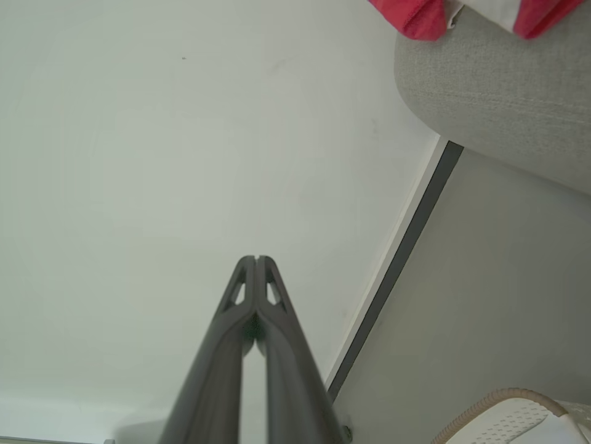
Operator: What depth would a depth sensor at the camera report for the spot at (x=63, y=273)? [cm]
Robot: Approx. 65.3cm.
Operator: For this image, determine the depth of the spot at (x=53, y=174). [cm]
Robot: Approx. 55.8cm.
Operator: Please report the distance between the lens and the spot at (x=534, y=280). [cm]
Robot: Approx. 50.9cm.
Operator: How far does the spot at (x=340, y=288) lie from the point of view of this shot? [cm]
Robot: Approx. 81.6cm.
